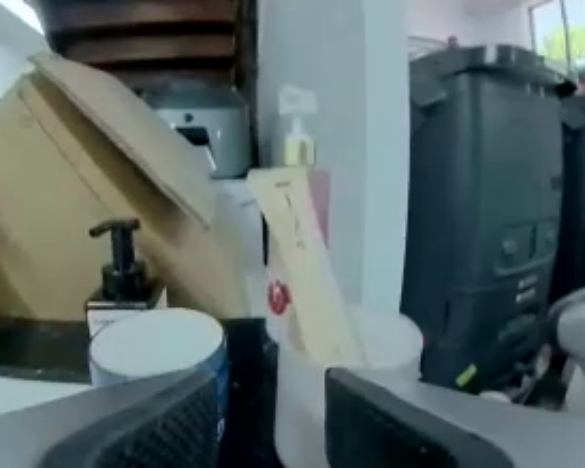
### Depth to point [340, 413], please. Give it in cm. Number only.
10.3

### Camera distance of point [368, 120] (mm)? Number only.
591

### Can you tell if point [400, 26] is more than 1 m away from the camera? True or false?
false

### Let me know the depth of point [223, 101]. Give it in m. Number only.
1.303

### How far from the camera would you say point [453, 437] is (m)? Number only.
0.062

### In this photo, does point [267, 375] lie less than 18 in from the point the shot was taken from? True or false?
true

